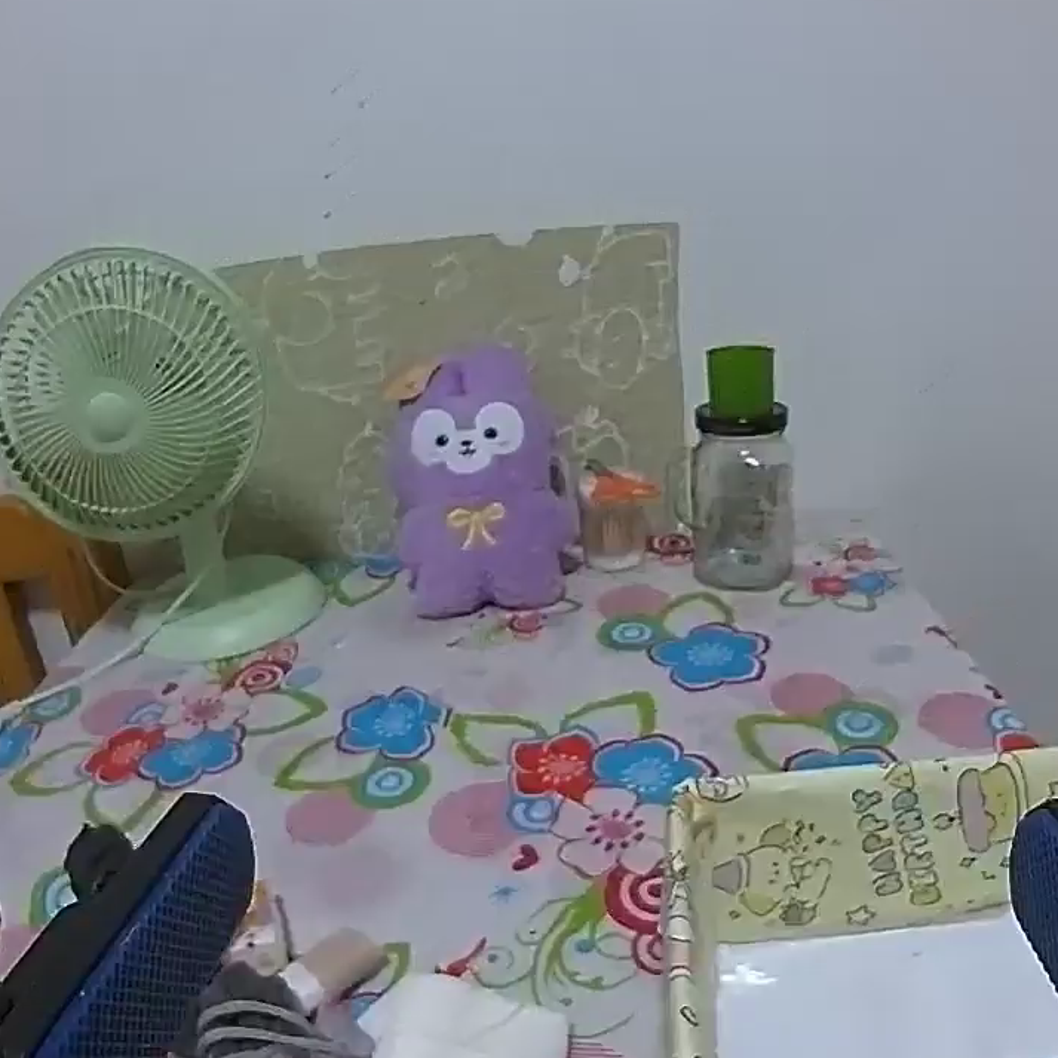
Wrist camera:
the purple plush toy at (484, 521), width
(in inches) 5 inches
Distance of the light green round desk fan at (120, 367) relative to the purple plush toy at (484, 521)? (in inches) 12 inches
